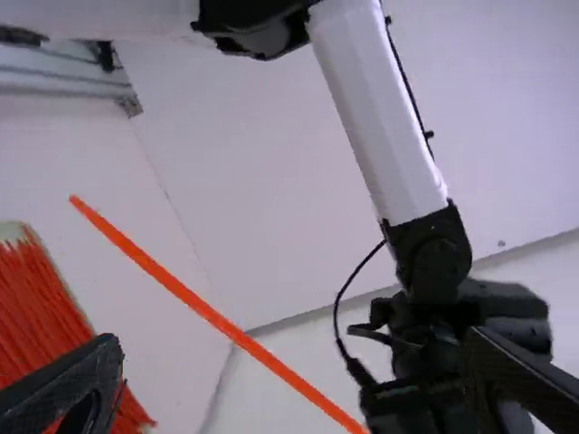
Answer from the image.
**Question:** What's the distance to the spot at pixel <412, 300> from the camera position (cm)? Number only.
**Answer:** 30.0

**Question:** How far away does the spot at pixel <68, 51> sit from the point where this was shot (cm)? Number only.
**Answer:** 62.3

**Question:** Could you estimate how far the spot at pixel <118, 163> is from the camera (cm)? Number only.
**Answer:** 71.9

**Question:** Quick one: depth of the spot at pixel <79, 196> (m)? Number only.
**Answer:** 0.579

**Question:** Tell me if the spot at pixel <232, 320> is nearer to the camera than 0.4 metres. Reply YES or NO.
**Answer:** NO

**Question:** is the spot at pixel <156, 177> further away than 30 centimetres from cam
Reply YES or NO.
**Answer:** YES

